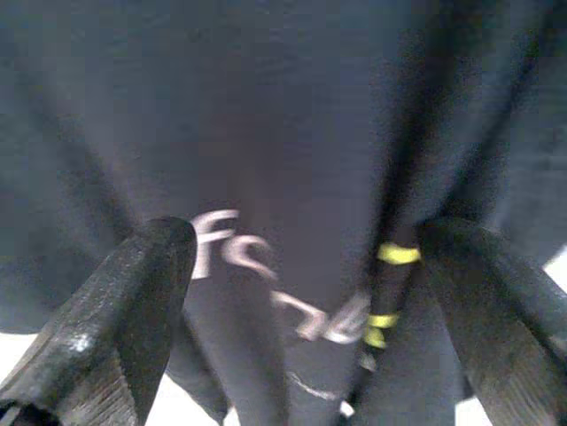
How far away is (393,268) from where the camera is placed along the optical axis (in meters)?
0.108

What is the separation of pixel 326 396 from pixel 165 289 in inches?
5.70

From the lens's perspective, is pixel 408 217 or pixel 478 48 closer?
pixel 478 48

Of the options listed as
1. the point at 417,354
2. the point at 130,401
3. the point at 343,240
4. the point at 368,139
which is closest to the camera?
the point at 130,401

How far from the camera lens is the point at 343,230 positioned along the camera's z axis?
107mm

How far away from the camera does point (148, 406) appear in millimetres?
70

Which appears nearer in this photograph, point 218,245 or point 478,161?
point 478,161

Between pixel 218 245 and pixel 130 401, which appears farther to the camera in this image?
pixel 218 245

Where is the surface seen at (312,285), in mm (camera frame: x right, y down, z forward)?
(8, 26, 128)

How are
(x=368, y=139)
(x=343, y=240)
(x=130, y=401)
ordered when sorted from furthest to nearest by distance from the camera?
1. (x=343, y=240)
2. (x=368, y=139)
3. (x=130, y=401)

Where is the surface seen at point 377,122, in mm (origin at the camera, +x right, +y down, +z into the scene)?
(21, -21, 84)

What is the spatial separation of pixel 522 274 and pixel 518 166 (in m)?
0.037

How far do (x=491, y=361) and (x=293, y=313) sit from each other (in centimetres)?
8.3

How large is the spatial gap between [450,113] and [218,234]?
88 mm

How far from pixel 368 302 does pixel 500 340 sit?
6.4 cm

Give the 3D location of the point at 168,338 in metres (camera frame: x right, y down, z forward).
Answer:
(-0.027, 0.028, 0.079)

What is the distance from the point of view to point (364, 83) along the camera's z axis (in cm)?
7.7

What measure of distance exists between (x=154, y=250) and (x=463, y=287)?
68mm

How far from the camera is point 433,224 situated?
0.299ft

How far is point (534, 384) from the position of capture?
59 millimetres

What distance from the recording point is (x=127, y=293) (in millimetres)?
62

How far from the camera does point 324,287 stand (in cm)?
12.7

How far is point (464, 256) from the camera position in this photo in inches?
3.17
